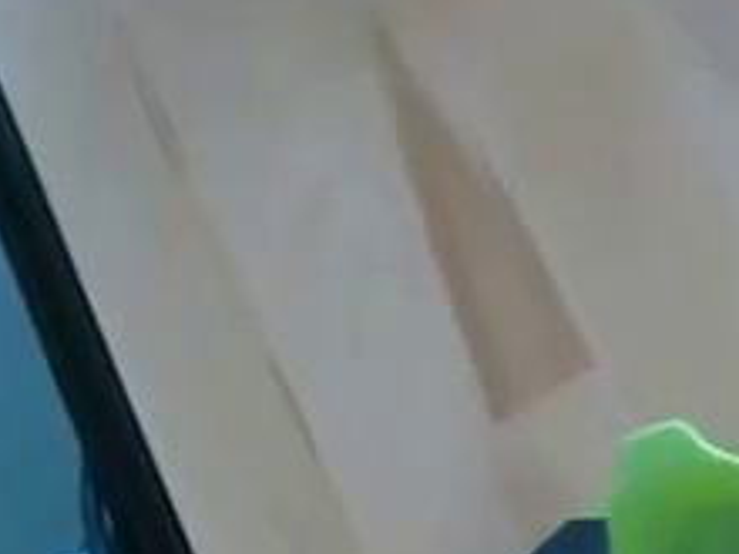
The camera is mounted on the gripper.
The z-distance from the camera to point (x=65, y=125) is 37.3 cm.
The direct distance between point (x=112, y=21) and point (x=582, y=213) works out to 17.2 cm.
Given point (x=273, y=475) and point (x=582, y=213), the farther one from the lens is point (x=273, y=475).
In camera coordinates, point (x=112, y=21) has a depth of 36.8 cm.
The distance from point (x=109, y=471) to point (x=636, y=15) is 20.3 cm.
In camera coordinates, point (x=109, y=471) has a depth of 34.6 cm.
Point (x=189, y=85) and point (x=273, y=475) are 11.9 cm apart.
The depth of point (x=636, y=15) is 27.1 cm.
